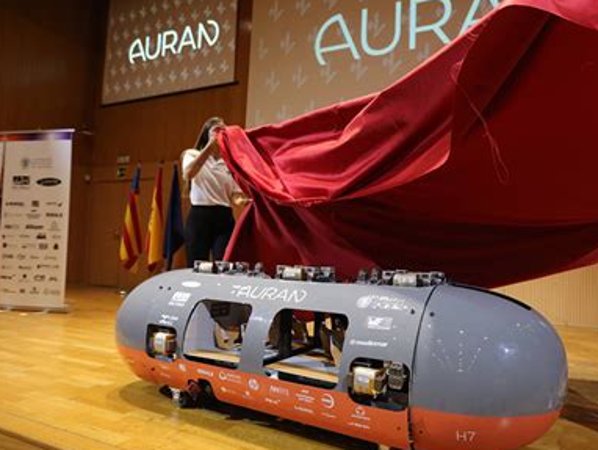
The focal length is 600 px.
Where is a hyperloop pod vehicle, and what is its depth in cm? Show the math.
Location: (351, 353)
Opposite edges: (119, 319), (564, 384)
Apparent span = √((564 - 119)² + (384 - 319)²) = 450 px
Actual span ≈ 213.1 cm
Distance from the camera = focal length × actual span / apparent span = 600 × 213.1 / 450 = 284.1 cm
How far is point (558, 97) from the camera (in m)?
2.654
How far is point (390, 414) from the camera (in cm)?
274.1
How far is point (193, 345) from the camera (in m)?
3.352
